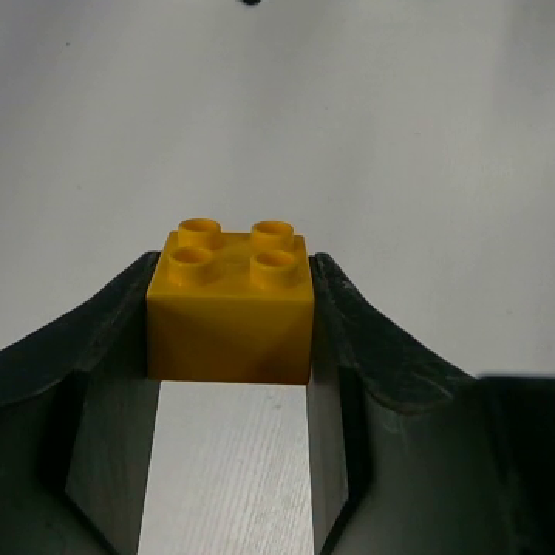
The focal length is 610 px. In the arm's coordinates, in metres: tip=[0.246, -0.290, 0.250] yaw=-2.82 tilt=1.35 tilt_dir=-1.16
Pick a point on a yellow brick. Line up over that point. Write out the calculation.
Yellow brick: pixel (231, 297)
Where the gripper would land: (231, 268)
Error right in the picture ≈ 0.014 m
Error up in the picture ≈ -0.017 m
Picture right, in the arm's axes = (cos(yaw), sin(yaw)) = (cos(-2.82), sin(-2.82)) = (-0.949, -0.316)
Picture up, in the arm's axes = (-sin(yaw), cos(yaw)) = (0.316, -0.949)
Move = error right * picture right + error up * picture up = 0.014 * (-0.949, -0.316) + (-0.017) * (0.316, -0.949) = (-0.019, 0.012) m
New position = tip + move = (0.246, -0.290) + (-0.019, 0.012) = (0.227, -0.278) m
Distance to move = sqrt((-0.019)^2 + 0.012^2) = 0.022 m
Lined up to begin with (within 0.02 m)? 0.022 >= 0.02, so no
